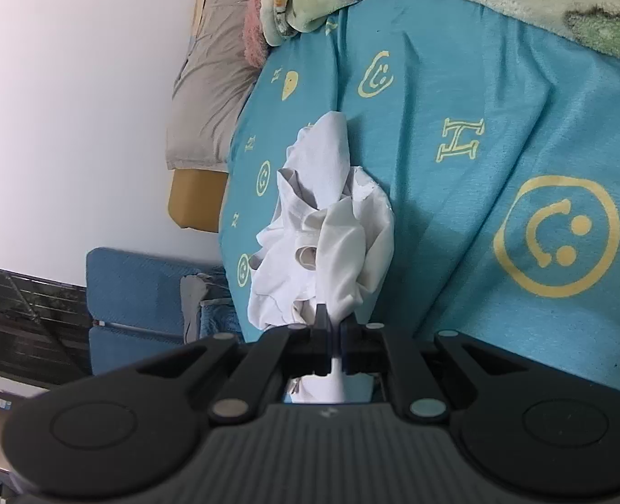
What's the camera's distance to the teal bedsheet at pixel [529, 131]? 0.177 meters
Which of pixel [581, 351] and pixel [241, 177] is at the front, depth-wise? Pixel [581, 351]
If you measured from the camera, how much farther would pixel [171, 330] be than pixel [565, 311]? 1.300 meters
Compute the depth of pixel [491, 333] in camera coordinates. 0.182 meters
